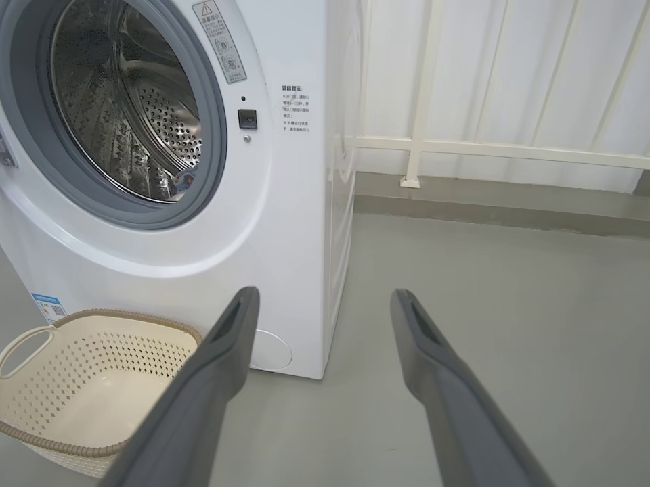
depth from camera for the spot at (618, 101)
[inches] Spell it out.
forty-one inches
Estimate the distance between the camera and the spot at (12, 105). [inches] Spell it out.
sixteen inches
Estimate the real-world distance between the spot at (12, 105) and the spot at (618, 101). [inches] Spell it out.
fifty-nine inches
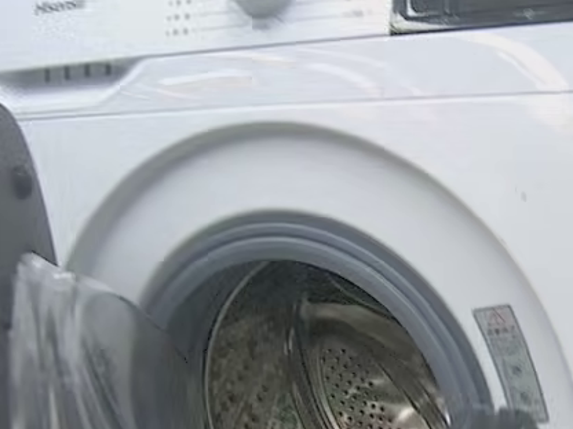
depth from camera for the spot at (375, 186)
[inches] Spell it out.
eighteen inches
Estimate the distance between the camera and the spot at (553, 222). [inches] Spell it out.
fifteen inches
Estimate the real-world distance between the spot at (504, 183) and the spot at (73, 120). [inches] Spell it out.
fourteen inches
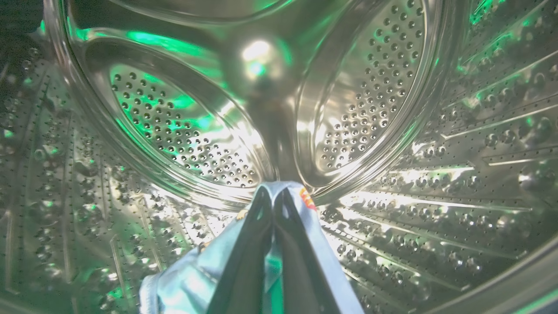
depth from camera for the spot at (42, 86)
[inches] Spell it out.
seven inches
